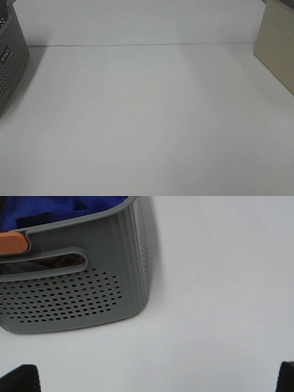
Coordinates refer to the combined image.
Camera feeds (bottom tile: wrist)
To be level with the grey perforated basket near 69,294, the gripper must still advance 26 cm.
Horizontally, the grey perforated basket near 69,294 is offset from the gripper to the left.
